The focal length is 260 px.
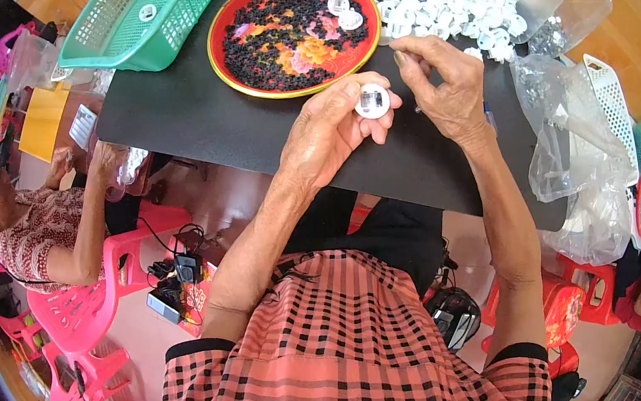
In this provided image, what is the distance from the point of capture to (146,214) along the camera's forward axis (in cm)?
101.7

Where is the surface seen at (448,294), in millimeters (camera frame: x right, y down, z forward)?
(390, 296, 698)

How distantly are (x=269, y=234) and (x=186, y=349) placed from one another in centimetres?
16.3

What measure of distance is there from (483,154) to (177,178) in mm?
1213

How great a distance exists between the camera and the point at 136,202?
723mm

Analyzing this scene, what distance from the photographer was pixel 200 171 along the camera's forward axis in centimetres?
105.4

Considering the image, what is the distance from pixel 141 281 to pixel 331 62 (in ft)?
3.464

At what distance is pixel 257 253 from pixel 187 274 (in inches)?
19.72

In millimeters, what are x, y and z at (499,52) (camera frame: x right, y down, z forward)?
(259, -222, 269)

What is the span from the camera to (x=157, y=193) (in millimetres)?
1103

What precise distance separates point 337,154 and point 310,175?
0.038 meters

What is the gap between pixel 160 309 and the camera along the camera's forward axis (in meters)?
0.670

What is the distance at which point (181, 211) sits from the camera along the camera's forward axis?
1103mm

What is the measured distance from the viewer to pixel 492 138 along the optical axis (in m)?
0.226

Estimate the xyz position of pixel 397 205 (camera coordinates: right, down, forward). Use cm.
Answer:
(15.7, 1.0, 51.9)

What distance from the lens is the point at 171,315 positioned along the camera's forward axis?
26.32 inches

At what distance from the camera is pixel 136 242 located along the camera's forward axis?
766 mm
